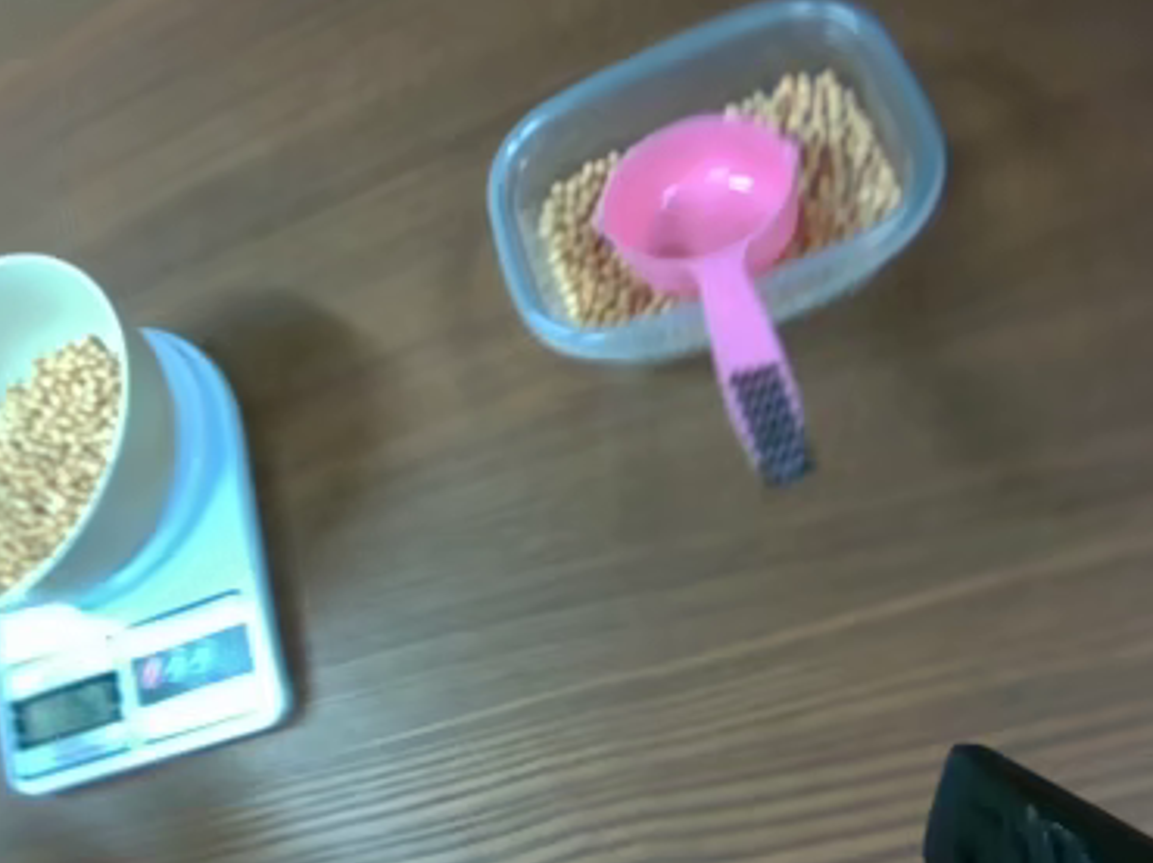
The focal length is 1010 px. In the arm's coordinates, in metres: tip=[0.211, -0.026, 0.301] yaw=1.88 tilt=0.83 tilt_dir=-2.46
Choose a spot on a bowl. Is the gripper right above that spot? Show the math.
Bowl: at (23, 300)
Spot straight below the gripper: (762, 772)
Gap right in the picture ≈ -0.314 m
Gap up in the picture ≈ 0.212 m
Picture right, in the arm's axes = (cos(yaw), sin(yaw)) = (cos(1.88), sin(1.88)) = (-0.304, 0.953)
Picture up, in the arm's axes = (-sin(yaw), cos(yaw)) = (-0.953, -0.304)
Move = gap right × picture right + gap up × picture up = -0.314 × (-0.304, 0.953) + 0.212 × (-0.953, -0.304) = (-0.107, -0.364) m
Target = tip + move = (0.211, -0.026) + (-0.107, -0.364) = (0.104, -0.390) m
Length of the move = √((-0.107)² + (-0.364)²) = 0.379 m
Lined up (within 0.02 m)? 0.379 ≥ 0.02, so no
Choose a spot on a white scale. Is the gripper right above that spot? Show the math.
White scale: at (119, 696)
Spot straight below the gripper: (762, 772)
Gap right in the picture ≈ -0.283 m
Gap up in the picture ≈ 0.032 m
Picture right, in the arm's axes = (cos(yaw), sin(yaw)) = (cos(1.88), sin(1.88)) = (-0.304, 0.953)
Picture up, in the arm's axes = (-sin(yaw), cos(yaw)) = (-0.953, -0.304)
Move = gap right × picture right + gap up × picture up = -0.283 × (-0.304, 0.953) + 0.032 × (-0.953, -0.304) = (0.056, -0.279) m
Target = tip + move = (0.211, -0.026) + (0.056, -0.279) = (0.267, -0.305) m
Length of the move = √(0.056² + (-0.279)²) = 0.285 m
Lined up (within 0.02 m)? 0.285 ≥ 0.02, so no
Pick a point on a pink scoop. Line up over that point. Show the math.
Pink scoop: at (693, 216)
Spot straight below the gripper: (762, 772)
Gap right in the picture ≈ -0.003 m
Gap up in the picture ≈ 0.213 m
Picture right, in the arm's axes = (cos(yaw), sin(yaw)) = (cos(1.88), sin(1.88)) = (-0.304, 0.953)
Picture up, in the arm's axes = (-sin(yaw), cos(yaw)) = (-0.953, -0.304)
Move = gap right × picture right + gap up × picture up = -0.003 × (-0.304, 0.953) + 0.213 × (-0.953, -0.304) = (-0.202, -0.068) m
Target = tip + move = (0.211, -0.026) + (-0.202, -0.068) = (0.009, -0.094) m
Length of the move = √((-0.202)² + (-0.068)²) = 0.213 m
Lined up before moving (within 0.02 m)? 0.213 ≥ 0.02, so no
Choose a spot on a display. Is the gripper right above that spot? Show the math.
Display: at (216, 655)
Spot straight below the gripper: (762, 772)
Gap right in the picture ≈ -0.230 m
Gap up in the picture ≈ 0.048 m
Picture right, in the arm's axes = (cos(yaw), sin(yaw)) = (cos(1.88), sin(1.88)) = (-0.304, 0.953)
Picture up, in the arm's axes = (-sin(yaw), cos(yaw)) = (-0.953, -0.304)
Move = gap right × picture right + gap up × picture up = -0.230 × (-0.304, 0.953) + 0.048 × (-0.953, -0.304) = (0.024, -0.234) m
Target = tip + move = (0.211, -0.026) + (0.024, -0.234) = (0.235, -0.260) m
Length of the move = √(0.024² + (-0.234)²) = 0.235 m
Lined up (within 0.02 m)? 0.235 ≥ 0.02, so no
